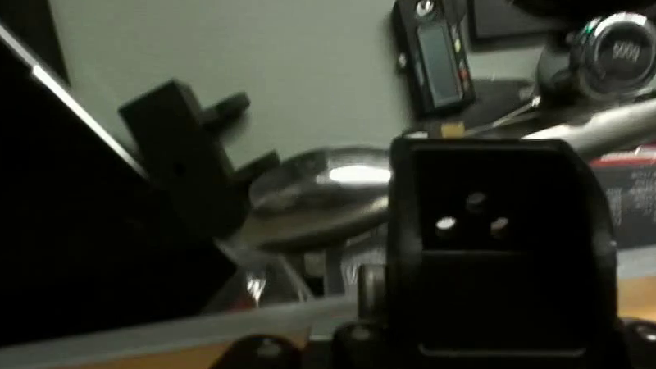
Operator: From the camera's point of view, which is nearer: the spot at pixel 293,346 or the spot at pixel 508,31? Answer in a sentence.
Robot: The spot at pixel 293,346 is closest.
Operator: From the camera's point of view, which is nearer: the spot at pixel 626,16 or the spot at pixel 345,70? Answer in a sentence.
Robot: The spot at pixel 626,16 is closest.
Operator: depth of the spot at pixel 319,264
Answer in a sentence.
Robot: Its depth is about 29.4 cm.
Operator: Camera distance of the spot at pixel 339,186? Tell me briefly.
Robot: Roughly 28.0 cm from the viewpoint.
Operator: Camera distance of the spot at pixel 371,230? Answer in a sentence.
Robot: I'd say 28.5 cm.
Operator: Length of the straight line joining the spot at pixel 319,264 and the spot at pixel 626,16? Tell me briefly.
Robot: Just about 17.9 cm.
